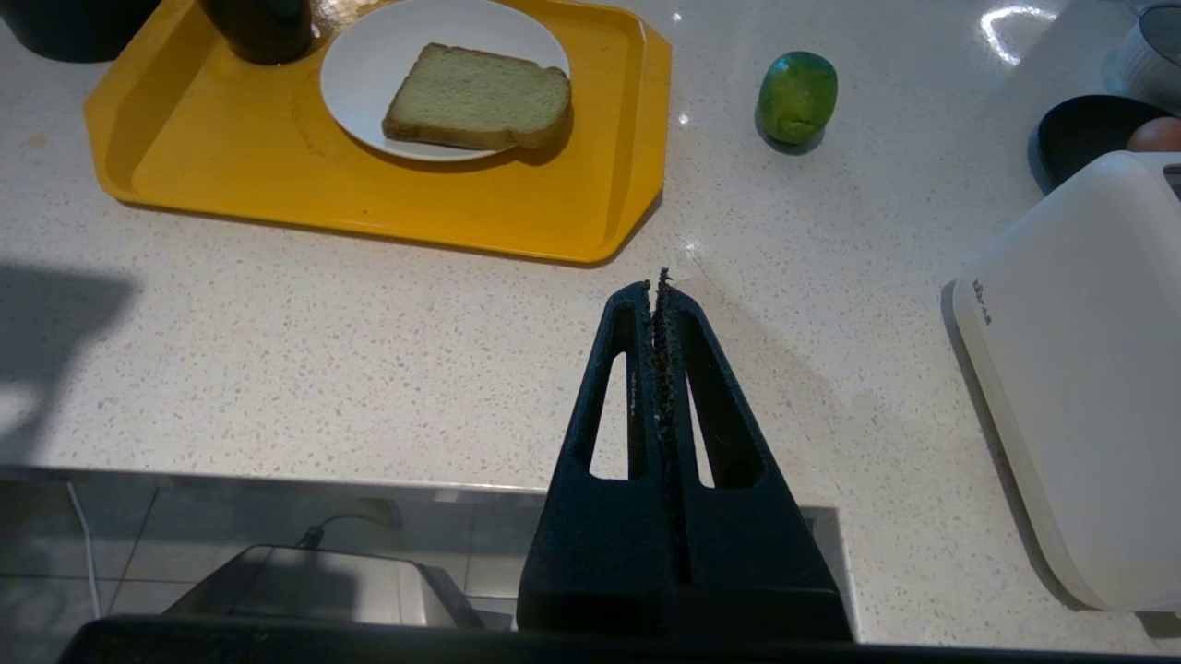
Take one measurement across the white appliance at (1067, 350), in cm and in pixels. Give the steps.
Real size ≈ 23.3 cm
Endpoints: (1067, 181), (1067, 589)
Apparent size = 589 − 181 = 408 px
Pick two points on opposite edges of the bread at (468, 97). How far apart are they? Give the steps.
Real size ≈ 13.6 cm
Endpoints: (399, 89), (567, 109)
Apparent size = √((567 − 399)² + (109 − 89)²) = 169 px
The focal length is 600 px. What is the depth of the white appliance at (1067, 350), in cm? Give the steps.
Depth = focal length × real size / apparent size = 600 × 23.3 / 408 = 34.3 cm
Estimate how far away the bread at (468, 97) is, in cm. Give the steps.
Depth = focal length × real size / apparent size = 600 × 13.6 / 169 = 48.3 cm
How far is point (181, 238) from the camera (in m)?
0.418
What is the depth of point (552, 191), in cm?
46.7
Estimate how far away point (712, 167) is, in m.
0.497
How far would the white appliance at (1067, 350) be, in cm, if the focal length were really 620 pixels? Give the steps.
Depth = focal length × real size / apparent size = 620 × 23.3 / 408 = 35.4 cm
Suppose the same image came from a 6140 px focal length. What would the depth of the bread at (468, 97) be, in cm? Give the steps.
Depth = focal length × real size / apparent size = 6140 × 13.6 / 169 = 494.1 cm
